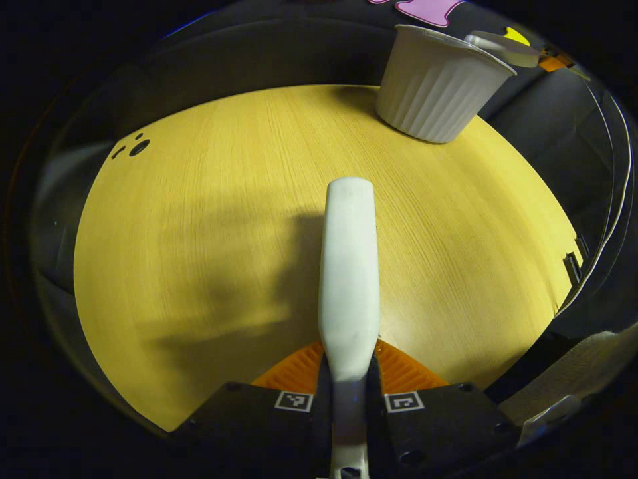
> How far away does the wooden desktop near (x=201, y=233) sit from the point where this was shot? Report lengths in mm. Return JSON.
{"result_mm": 193}
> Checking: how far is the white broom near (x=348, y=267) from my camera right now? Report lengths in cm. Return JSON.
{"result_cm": 11.1}
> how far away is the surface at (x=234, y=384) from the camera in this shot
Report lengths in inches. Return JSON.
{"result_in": 2.7}
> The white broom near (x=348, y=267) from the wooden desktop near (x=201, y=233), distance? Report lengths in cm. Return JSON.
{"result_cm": 16.2}
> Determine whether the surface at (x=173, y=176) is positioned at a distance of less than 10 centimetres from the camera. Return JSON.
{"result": false}
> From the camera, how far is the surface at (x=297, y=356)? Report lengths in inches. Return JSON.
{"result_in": 4.2}
